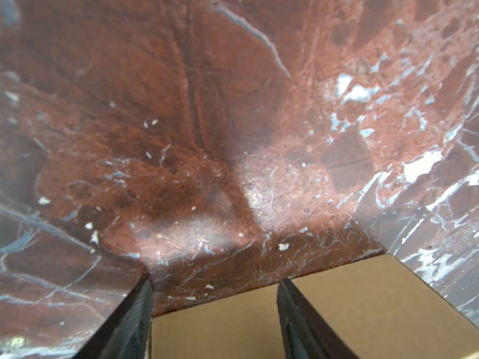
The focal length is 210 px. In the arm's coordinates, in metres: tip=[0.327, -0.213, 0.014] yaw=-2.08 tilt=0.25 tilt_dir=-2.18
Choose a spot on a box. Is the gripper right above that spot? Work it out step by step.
Box: pixel (384, 311)
Where the gripper would land: (207, 273)
Gap right in the picture: about 0.081 m
Gap up in the picture: about -0.016 m
Picture right, in the arm's axes = (cos(yaw), sin(yaw)) = (cos(-2.08), sin(-2.08)) = (-0.487, -0.873)
Picture up, in the arm's axes = (-sin(yaw), cos(yaw)) = (0.873, -0.487)
Move = gap right * picture right + gap up * picture up = 0.081 * (-0.487, -0.873) + (-0.016) * (0.873, -0.487) = (-0.053, -0.063) m
Goal = tip + move = (0.327, -0.213) + (-0.053, -0.063) = (0.274, -0.276) m
Distance to move = sqrt((-0.053)^2 + (-0.063)^2) = 0.082 m
Lined up (within 0.02 m)? 0.082 >= 0.02, so no
